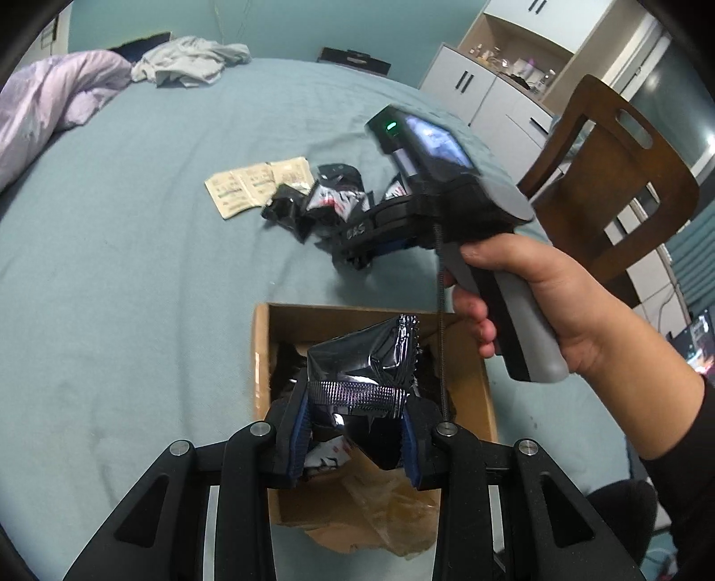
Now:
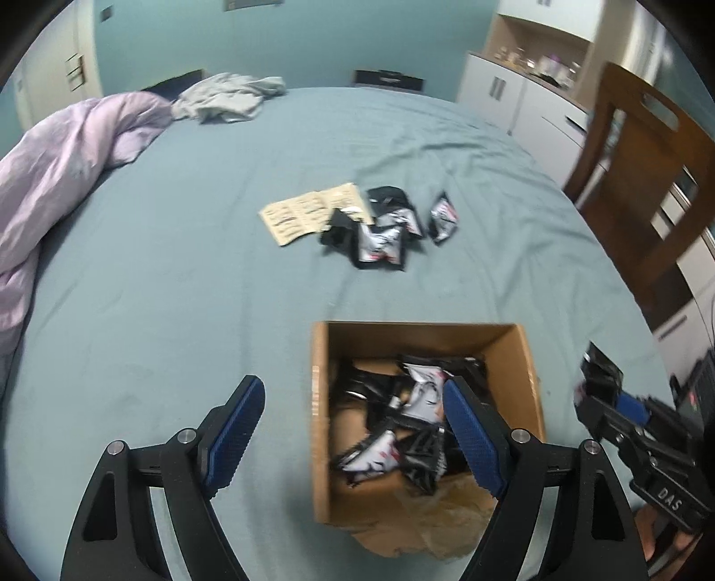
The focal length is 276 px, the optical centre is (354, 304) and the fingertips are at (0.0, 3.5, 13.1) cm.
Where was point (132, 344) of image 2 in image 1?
[69, 326]
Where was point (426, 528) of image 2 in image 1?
[381, 524]
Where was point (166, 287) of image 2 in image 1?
[106, 262]
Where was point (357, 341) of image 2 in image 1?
[299, 325]
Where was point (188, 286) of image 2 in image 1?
[128, 261]
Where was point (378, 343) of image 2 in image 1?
[321, 327]
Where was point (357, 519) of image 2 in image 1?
[310, 518]
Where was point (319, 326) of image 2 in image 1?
[261, 308]
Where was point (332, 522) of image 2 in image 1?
[284, 522]
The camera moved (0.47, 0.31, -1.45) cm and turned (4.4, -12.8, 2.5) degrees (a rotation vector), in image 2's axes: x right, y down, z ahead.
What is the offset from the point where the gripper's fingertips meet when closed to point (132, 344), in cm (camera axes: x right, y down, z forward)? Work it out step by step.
Match in image 1: (69, 326)
Lens distortion: too large to triangulate
Depth ≈ 22.5 cm
Right of the camera ≈ -24.0 cm
Down from the camera ≈ 4.3 cm
Offset = (right, down, depth) − fingertips = (-24.0, 4.3, 22.5) − (0.0, 3.5, 13.1) = (-24.0, 0.8, 9.4) cm
Between the fingers? no
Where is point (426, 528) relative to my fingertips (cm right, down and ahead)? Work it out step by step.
Match in image 1: (381, 524)
Lens distortion: too large to triangulate
Depth ≈ 12.0 cm
Right of the camera ≈ 4.3 cm
Down from the camera ≈ 13.3 cm
Offset = (right, down, depth) − fingertips = (4.3, 13.3, 12.0) − (0.0, 3.5, 13.1) = (4.3, 9.8, -1.1) cm
Between the fingers? no
